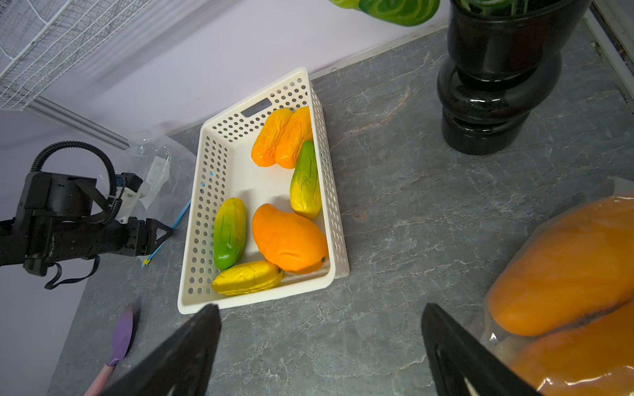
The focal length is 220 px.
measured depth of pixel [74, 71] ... 533 mm
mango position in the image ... [290, 239]
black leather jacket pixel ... not found
